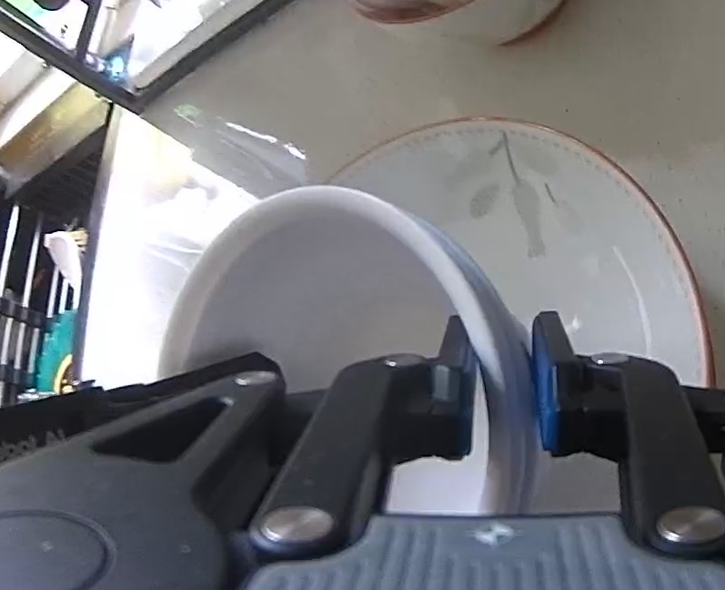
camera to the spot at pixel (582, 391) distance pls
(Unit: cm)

Maybe 9.9 cm.

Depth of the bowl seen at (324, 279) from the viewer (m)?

I'd estimate 0.189 m.

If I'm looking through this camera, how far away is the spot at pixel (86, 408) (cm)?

Its depth is about 14.4 cm.

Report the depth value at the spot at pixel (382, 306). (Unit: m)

Roughly 0.190 m from the viewpoint.

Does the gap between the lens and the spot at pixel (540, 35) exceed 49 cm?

No.

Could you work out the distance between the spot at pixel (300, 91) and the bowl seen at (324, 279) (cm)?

Approximately 22.8 cm.

